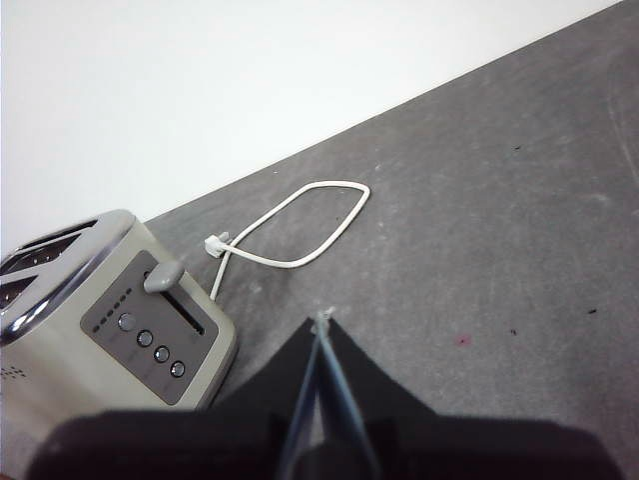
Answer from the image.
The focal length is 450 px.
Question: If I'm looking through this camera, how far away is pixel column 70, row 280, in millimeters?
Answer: About 329 millimeters.

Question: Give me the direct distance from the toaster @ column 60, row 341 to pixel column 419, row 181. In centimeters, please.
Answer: About 40.0 centimeters.

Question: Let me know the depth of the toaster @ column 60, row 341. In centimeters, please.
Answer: About 31.3 centimeters.

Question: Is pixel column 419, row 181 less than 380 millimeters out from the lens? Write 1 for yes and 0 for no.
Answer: 0

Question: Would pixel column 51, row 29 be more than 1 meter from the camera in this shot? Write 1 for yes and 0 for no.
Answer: 0

